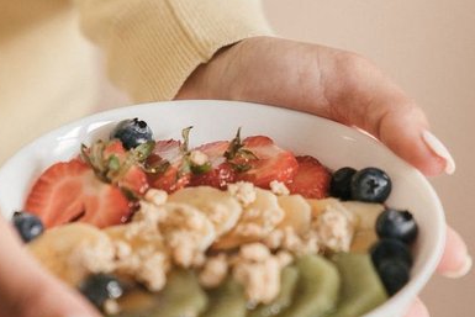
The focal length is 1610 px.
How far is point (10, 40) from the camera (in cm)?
76.8
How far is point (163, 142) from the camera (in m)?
0.655
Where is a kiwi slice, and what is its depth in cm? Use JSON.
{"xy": [162, 304], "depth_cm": 55.7}
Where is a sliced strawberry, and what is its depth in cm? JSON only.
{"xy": [77, 196], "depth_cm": 61.1}
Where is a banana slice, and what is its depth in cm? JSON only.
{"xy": [73, 251], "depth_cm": 57.5}
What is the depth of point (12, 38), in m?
0.770
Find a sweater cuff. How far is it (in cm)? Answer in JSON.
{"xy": [181, 30], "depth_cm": 68.9}
